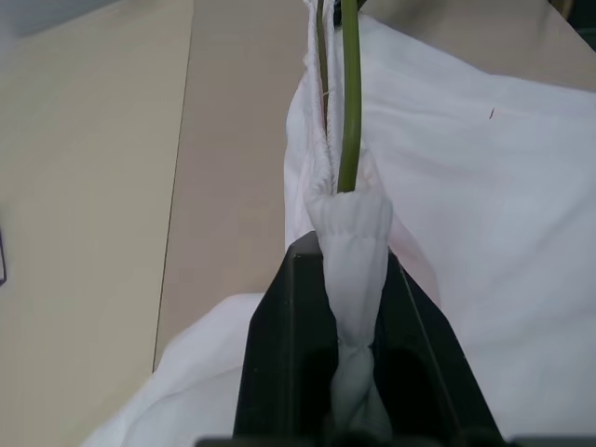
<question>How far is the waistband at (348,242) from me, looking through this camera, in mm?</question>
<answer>Approx. 63 mm.</answer>
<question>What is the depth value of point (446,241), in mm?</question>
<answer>Approx. 233 mm.</answer>
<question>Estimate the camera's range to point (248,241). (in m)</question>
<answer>Approx. 0.281 m.</answer>
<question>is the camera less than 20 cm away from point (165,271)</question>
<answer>No.</answer>
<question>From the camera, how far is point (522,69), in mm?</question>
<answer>Approx. 287 mm.</answer>
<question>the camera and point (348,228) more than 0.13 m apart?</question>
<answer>No.</answer>
